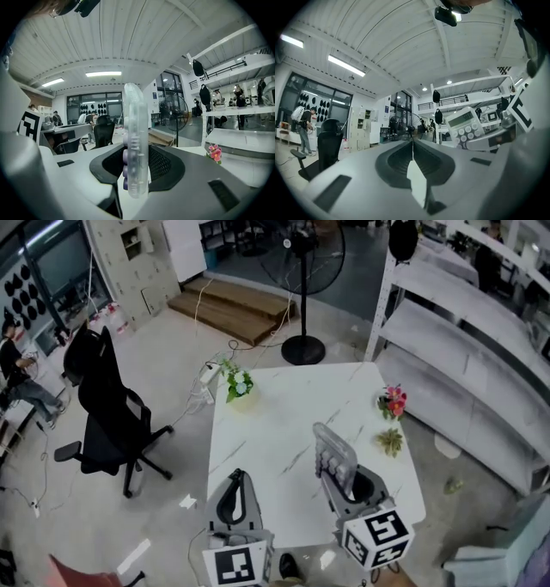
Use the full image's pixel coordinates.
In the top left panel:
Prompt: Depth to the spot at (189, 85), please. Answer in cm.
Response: 579.5

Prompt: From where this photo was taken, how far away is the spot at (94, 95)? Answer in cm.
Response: 331.2

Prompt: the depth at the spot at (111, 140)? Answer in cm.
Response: 114.1

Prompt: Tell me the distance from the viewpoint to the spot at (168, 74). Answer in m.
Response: 5.370

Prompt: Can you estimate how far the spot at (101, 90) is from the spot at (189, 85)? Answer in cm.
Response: 825.7

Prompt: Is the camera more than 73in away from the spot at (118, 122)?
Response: Yes.

